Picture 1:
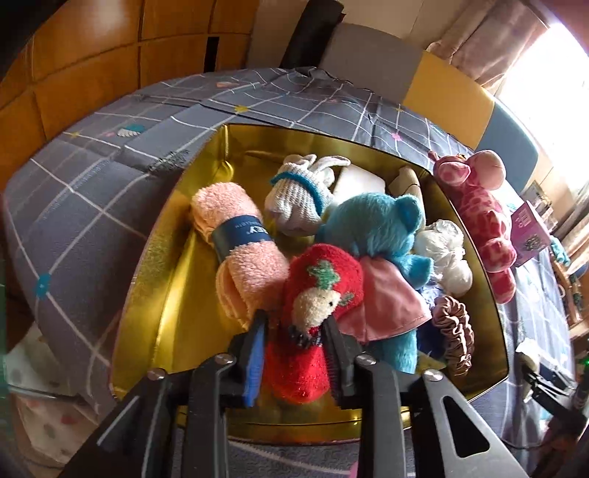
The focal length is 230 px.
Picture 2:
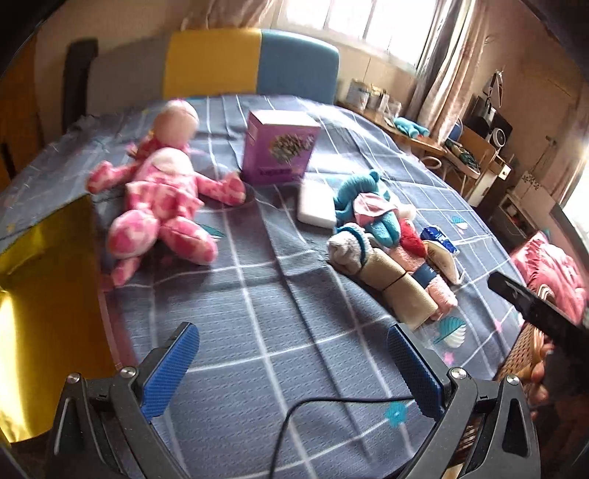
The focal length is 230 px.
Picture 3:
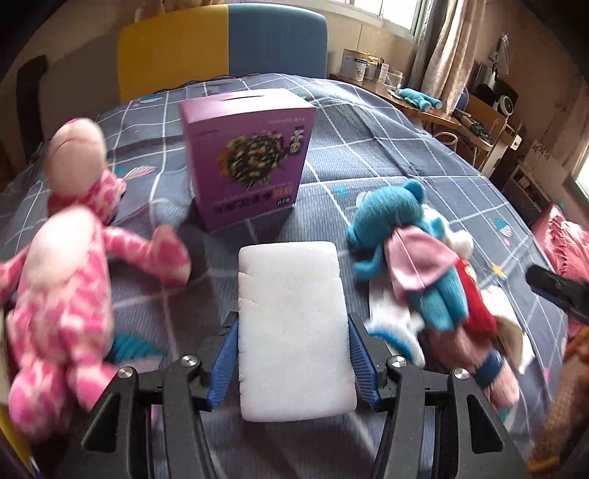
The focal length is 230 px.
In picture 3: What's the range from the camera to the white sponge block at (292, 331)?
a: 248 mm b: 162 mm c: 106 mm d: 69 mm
c
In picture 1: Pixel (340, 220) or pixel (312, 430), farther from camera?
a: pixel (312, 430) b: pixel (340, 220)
b
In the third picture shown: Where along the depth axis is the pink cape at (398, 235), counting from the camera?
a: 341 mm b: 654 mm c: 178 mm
c
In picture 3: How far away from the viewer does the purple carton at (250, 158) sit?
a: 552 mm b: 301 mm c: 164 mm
c
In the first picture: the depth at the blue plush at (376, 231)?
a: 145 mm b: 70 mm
a
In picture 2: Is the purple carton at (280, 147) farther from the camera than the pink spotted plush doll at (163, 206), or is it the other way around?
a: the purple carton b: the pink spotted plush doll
a
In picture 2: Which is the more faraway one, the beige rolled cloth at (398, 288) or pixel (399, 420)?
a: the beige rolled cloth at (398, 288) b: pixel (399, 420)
a
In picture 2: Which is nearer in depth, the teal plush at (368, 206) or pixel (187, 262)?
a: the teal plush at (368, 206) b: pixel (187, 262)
b
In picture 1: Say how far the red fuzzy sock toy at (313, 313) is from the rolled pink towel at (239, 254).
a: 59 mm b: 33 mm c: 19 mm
a
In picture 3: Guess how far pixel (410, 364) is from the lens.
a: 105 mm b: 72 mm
b
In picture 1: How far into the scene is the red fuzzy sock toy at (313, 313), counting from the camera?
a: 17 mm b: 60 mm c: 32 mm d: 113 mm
d
